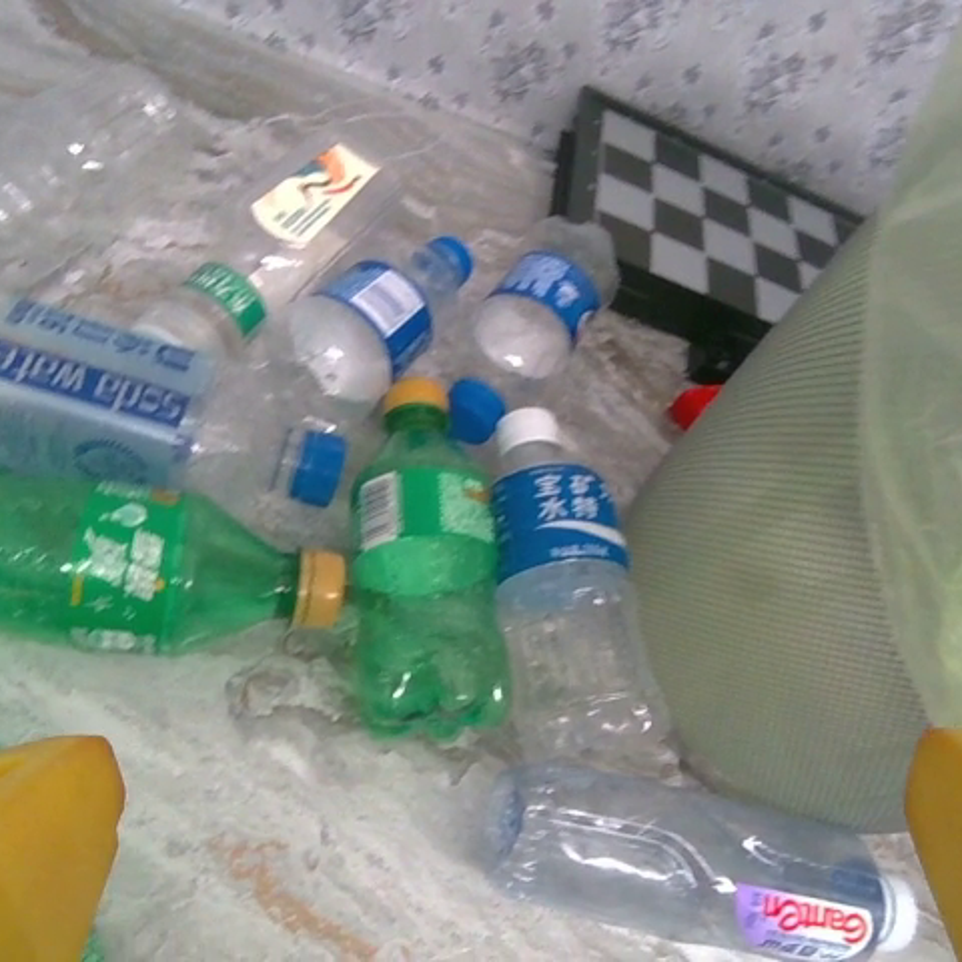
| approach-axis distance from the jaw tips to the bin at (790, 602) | 165 mm |
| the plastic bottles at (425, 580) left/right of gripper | left |
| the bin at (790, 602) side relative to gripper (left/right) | right |
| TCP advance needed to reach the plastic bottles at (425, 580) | 190 mm |
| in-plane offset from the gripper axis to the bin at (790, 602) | right by 100 mm, then down by 87 mm |
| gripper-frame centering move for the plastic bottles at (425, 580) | left by 32 mm, then down by 94 mm |
